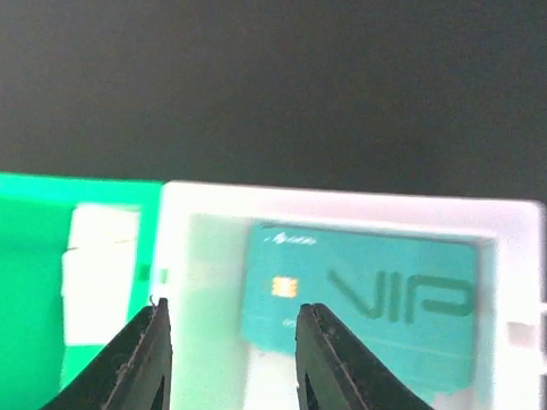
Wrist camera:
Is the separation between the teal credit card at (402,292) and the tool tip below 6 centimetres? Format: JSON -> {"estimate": false}
